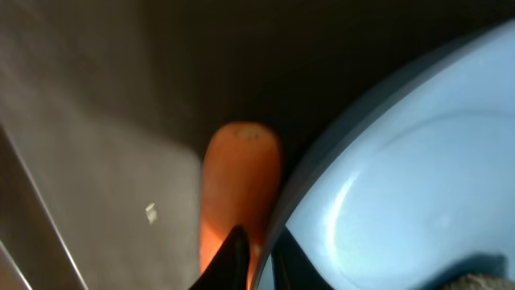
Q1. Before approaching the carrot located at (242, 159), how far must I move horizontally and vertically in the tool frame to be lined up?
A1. It's 0.005 m left and 0.025 m up in the gripper's frame.

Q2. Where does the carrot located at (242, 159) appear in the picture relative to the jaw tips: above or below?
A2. The carrot located at (242, 159) appears above the jaw tips in the picture.

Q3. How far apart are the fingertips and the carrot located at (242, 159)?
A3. Around 0.029 m, I'd say.

